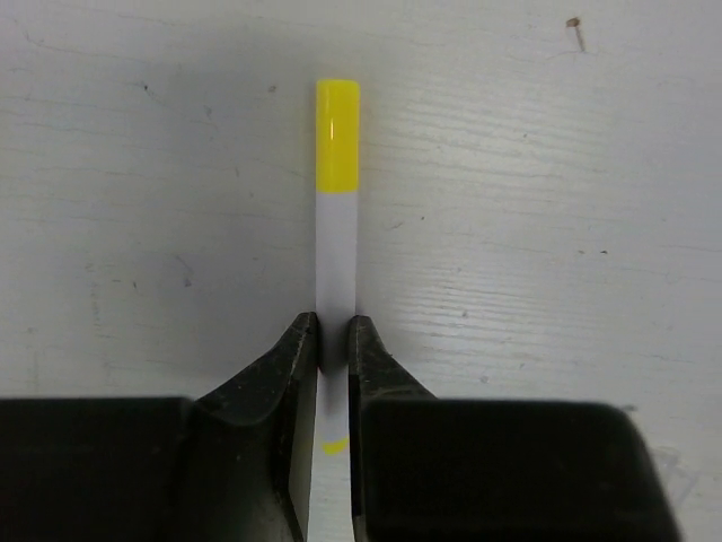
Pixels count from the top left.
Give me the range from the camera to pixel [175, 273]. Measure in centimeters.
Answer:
14.6 centimeters
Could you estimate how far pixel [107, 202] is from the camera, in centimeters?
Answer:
13.9 centimeters
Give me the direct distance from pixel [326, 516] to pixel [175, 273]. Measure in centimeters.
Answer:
11.4 centimeters
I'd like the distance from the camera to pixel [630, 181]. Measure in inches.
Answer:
5.5 inches
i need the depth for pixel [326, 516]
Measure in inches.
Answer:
7.0 inches
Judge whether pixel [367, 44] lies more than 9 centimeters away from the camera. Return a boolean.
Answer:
true
